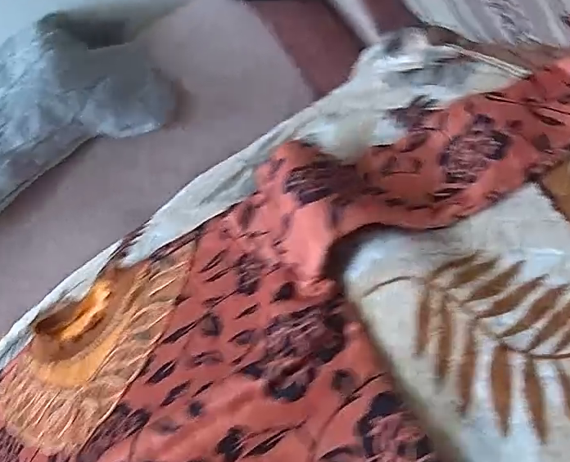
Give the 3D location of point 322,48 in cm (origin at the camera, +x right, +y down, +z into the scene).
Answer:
(5.7, -26.7, 69.6)

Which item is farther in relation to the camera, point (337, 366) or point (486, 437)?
point (337, 366)

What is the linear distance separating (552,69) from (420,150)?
161 millimetres

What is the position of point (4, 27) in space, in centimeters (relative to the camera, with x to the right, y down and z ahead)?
(-49.1, -41.7, 78.4)

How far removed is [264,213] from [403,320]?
0.190 m

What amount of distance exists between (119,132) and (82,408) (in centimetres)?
37.9

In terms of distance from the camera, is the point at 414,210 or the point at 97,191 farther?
the point at 97,191

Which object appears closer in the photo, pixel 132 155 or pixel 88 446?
pixel 88 446

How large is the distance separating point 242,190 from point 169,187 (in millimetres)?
173

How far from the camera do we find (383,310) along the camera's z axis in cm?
29.4

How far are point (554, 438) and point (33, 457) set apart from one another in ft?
1.335

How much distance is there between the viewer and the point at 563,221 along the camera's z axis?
0.977 feet

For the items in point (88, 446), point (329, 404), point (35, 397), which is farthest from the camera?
point (35, 397)

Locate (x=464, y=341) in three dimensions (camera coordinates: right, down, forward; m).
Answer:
(0.097, 0.055, 0.255)

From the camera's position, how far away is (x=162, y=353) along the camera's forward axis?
39.4cm

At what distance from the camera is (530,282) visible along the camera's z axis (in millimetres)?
270

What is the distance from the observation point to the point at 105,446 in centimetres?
33.0

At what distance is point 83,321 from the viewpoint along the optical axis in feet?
1.654

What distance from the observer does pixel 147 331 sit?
43.1 centimetres

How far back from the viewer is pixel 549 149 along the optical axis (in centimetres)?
34.4

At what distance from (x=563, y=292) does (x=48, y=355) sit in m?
0.479

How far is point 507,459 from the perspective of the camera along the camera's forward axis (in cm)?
19.3

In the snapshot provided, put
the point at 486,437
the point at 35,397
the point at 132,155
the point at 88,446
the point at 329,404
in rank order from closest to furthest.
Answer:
the point at 486,437 < the point at 329,404 < the point at 88,446 < the point at 35,397 < the point at 132,155
